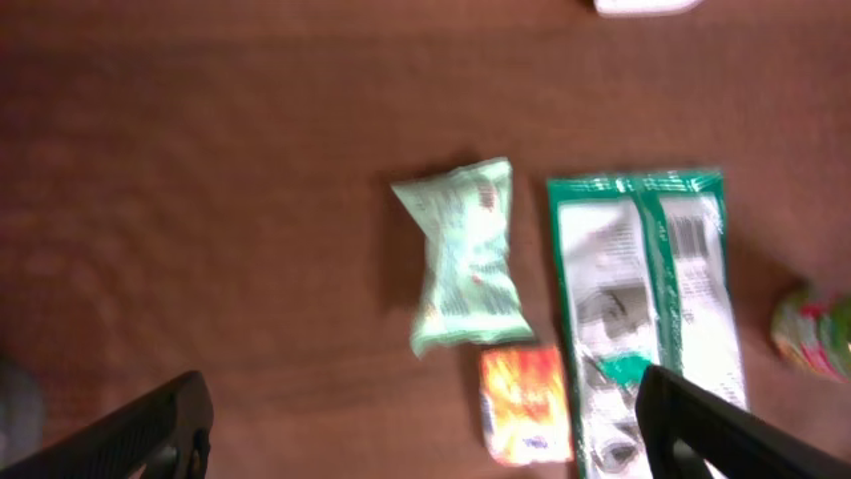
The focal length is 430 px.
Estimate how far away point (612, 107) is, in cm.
34.4
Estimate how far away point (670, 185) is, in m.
0.330
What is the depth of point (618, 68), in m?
0.348
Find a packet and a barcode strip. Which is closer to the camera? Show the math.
Packet: pixel (456, 201), depth ≈ 28.6 cm
Barcode strip: pixel (686, 228), depth ≈ 32.2 cm
Comparison: 28.6 < 32.2
Closer: packet
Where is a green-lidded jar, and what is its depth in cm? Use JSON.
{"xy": [811, 327], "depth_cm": 30.0}
